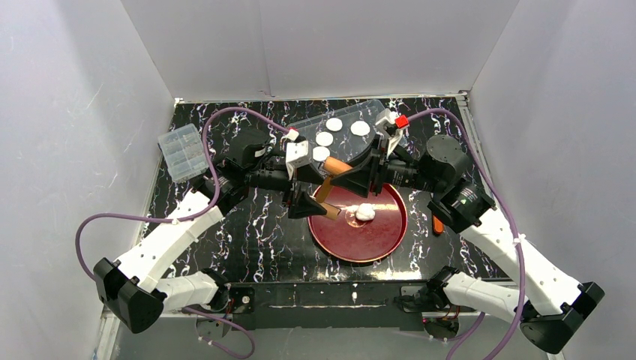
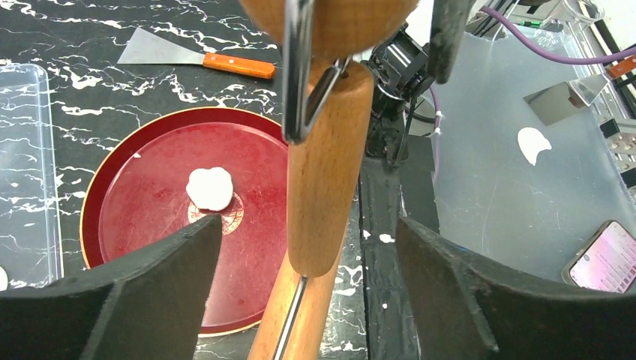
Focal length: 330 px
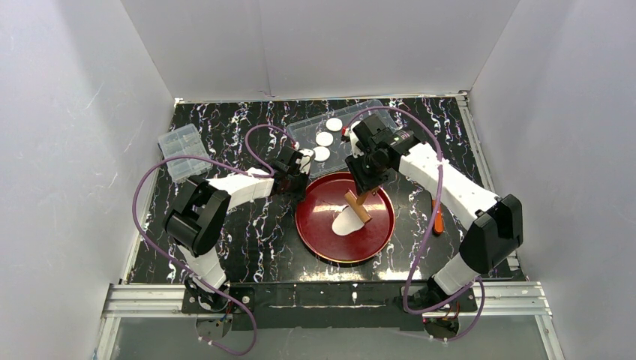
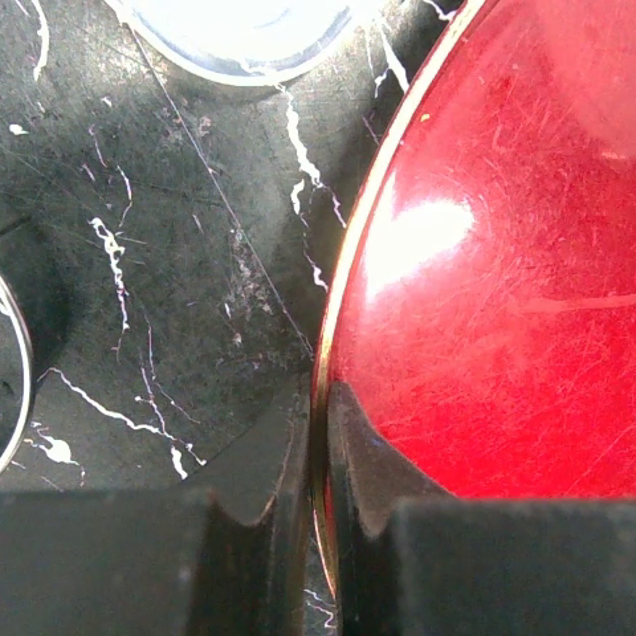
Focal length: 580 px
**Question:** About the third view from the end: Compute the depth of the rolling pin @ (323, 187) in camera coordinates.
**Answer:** ~9.7 cm

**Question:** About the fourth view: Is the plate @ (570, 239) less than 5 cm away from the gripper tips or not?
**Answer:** nope

